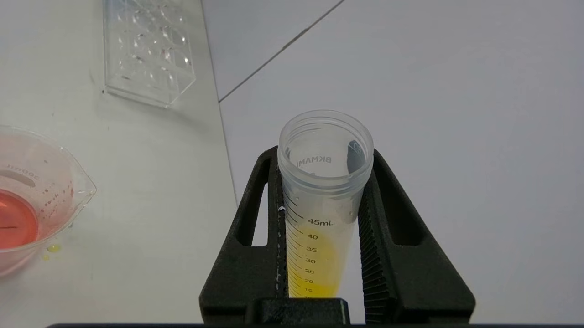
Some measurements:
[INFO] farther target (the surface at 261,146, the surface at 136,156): the surface at 261,146
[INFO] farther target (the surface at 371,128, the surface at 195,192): the surface at 195,192
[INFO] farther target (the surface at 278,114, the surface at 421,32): the surface at 278,114
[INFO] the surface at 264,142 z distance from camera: 42.6 centimetres
